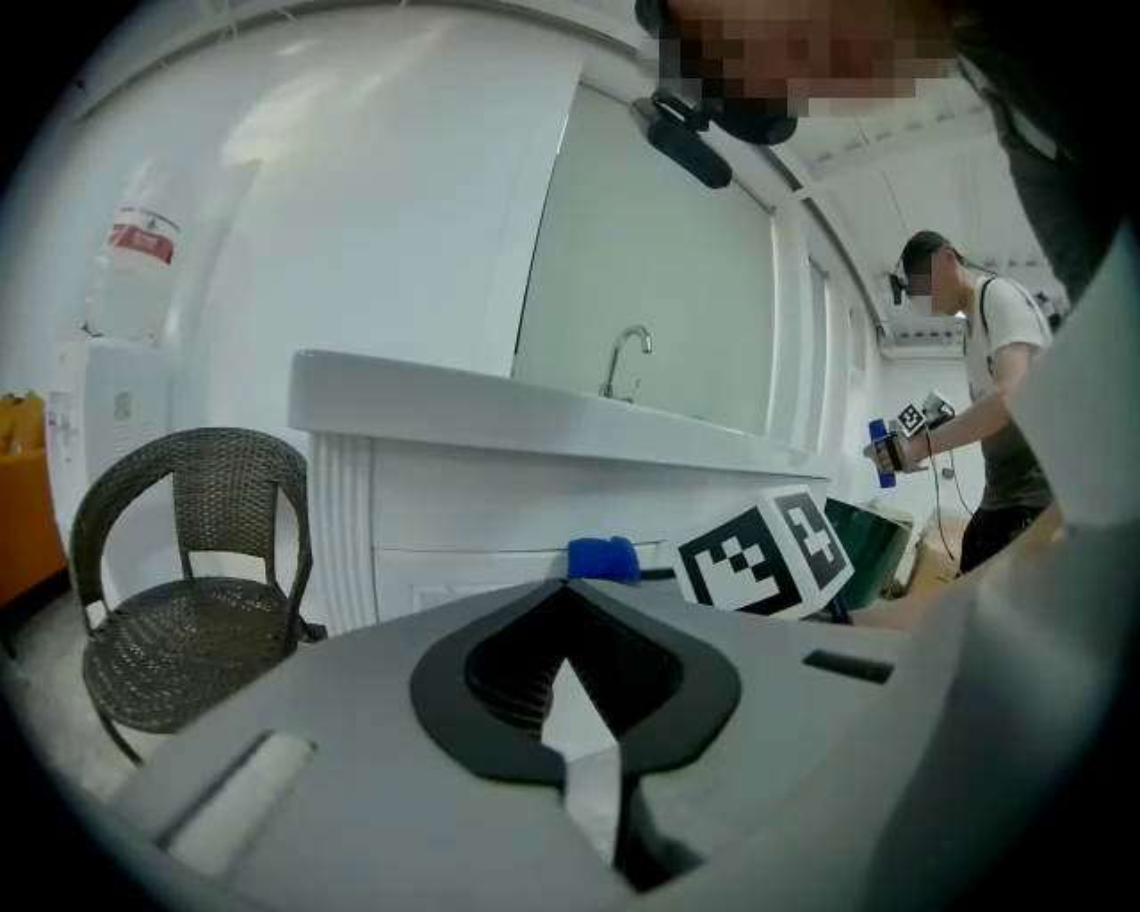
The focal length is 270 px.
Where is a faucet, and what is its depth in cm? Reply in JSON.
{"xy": [613, 362], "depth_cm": 77.2}
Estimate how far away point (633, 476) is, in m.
0.266
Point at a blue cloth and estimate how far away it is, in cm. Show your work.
Position in the image: (602, 558)
Edge pixels: (565, 559), (638, 559)
Size in pixels = 638 − 565 = 73 px
Real size ≈ 6.8 cm
Distance from the camera = focal length × real size ÷ size in pixels = 270 × 6.8 ÷ 73 = 25.2 cm
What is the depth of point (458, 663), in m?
0.051
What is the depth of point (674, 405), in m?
1.209
